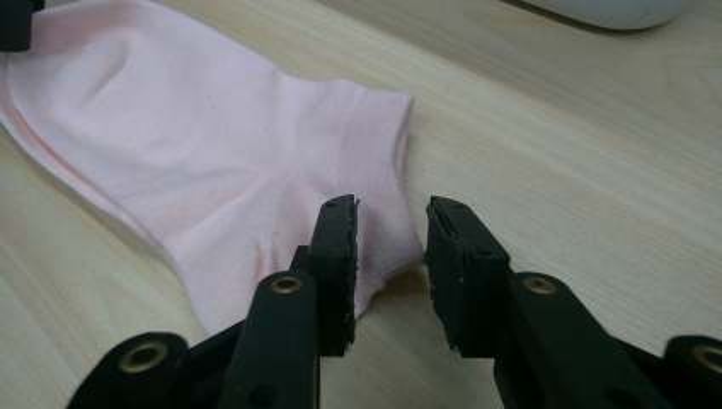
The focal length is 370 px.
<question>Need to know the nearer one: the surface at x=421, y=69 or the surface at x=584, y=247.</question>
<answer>surface at x=584, y=247</answer>
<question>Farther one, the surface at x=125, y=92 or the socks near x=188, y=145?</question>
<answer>surface at x=125, y=92</answer>
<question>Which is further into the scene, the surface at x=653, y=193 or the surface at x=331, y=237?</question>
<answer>surface at x=653, y=193</answer>
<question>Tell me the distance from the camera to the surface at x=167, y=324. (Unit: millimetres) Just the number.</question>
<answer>117</answer>
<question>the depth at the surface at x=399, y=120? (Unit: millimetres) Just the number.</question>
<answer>120</answer>
